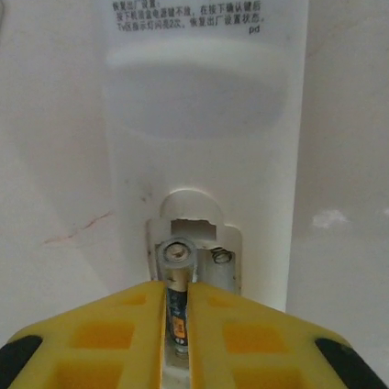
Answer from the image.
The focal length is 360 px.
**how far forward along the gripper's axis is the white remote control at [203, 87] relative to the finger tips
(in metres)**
About 0.009 m

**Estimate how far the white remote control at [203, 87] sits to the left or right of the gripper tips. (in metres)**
Right 0.005 m

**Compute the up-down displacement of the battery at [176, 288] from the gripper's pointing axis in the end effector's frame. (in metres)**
Up 0.003 m

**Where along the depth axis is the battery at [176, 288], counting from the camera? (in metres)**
About 0.093 m

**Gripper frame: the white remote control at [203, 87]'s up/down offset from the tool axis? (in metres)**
Up 0.053 m

